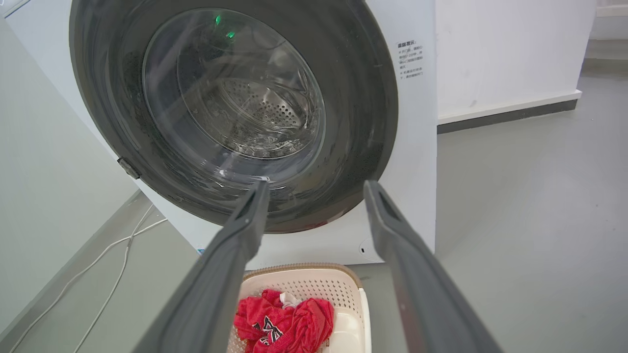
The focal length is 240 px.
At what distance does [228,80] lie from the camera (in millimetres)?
413

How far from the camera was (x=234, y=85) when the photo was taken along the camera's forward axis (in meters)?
0.42

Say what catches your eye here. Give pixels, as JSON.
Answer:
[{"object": "laundry basket", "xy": [314, 287]}]
